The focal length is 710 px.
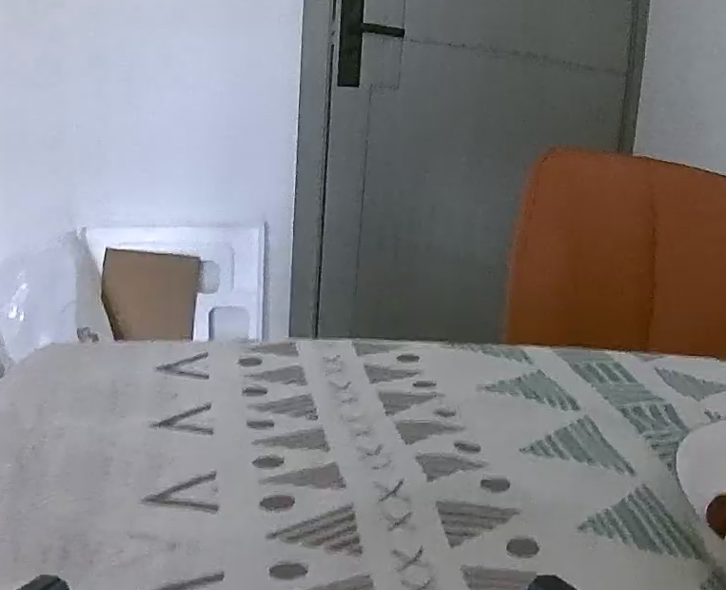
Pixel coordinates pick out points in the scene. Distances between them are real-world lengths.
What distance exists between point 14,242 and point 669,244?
1536 mm

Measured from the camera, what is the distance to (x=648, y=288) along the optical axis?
904mm

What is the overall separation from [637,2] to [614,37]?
5.10 inches

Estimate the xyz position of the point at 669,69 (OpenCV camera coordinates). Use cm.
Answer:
(79.0, -60.4, 165.1)

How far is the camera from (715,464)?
41.1 centimetres

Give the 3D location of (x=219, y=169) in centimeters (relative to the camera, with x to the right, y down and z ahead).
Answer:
(-35.1, -31.8, 172.8)

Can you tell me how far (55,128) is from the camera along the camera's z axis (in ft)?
5.338

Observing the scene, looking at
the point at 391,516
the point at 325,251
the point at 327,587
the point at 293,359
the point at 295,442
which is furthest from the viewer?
the point at 325,251

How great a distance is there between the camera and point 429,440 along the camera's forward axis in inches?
17.69

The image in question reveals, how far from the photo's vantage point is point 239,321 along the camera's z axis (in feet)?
5.972

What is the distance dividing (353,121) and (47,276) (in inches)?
32.67

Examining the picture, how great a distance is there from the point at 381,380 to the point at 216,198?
1.312m

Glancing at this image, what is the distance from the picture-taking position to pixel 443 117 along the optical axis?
1757mm

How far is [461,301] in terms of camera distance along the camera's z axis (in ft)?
6.246

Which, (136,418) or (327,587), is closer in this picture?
(327,587)

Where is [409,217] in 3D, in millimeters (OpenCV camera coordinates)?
(121, -201, 1823)

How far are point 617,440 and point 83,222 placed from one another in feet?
5.098

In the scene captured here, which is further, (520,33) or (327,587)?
(520,33)

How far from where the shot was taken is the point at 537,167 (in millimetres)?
863

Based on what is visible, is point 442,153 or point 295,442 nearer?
point 295,442

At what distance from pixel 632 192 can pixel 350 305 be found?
1.063m

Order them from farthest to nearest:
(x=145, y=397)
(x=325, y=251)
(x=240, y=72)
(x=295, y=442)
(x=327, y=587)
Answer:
1. (x=325, y=251)
2. (x=240, y=72)
3. (x=145, y=397)
4. (x=295, y=442)
5. (x=327, y=587)

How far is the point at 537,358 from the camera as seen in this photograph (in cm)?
60.0
